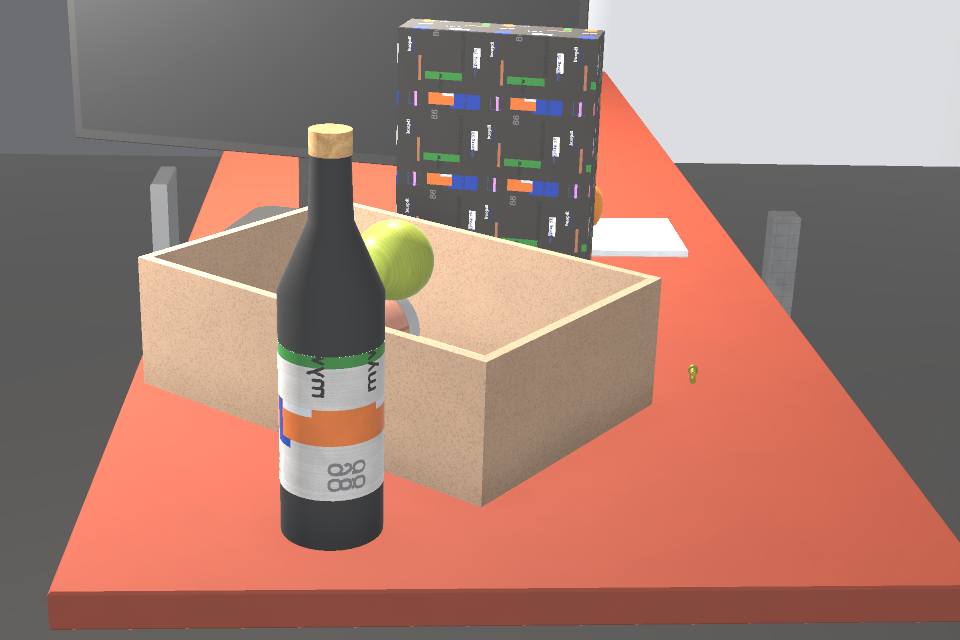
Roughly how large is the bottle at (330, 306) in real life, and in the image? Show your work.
Physical span ≈ 30.6 cm
Endpoints: (330, 124), (330, 550)
Apparent span = 550 - 124 = 426 px
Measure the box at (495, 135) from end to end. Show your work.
Physical span ≈ 20.3 cm
Endpoints: (489, 235), (502, 24)
Apparent span = √((502 - 489)² + (235 - 24)²) = 211 px
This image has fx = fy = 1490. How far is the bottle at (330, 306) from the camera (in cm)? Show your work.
Distance = focal length × physical span / apparent span = 1490 × 30.6 / 426 = 107.0 cm
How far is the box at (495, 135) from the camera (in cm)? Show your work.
Distance = focal length × physical span / apparent span = 1490 × 20.3 / 211 = 143.4 cm
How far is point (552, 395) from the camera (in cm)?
119.0
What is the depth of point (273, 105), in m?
1.730
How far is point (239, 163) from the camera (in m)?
2.100
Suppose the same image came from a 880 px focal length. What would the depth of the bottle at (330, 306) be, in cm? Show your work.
Distance = focal length × physical span / apparent span = 880 × 30.6 / 426 = 63.2 cm
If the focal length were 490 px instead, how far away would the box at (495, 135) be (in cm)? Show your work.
Distance = focal length × physical span / apparent span = 490 × 20.3 / 211 = 47.1 cm
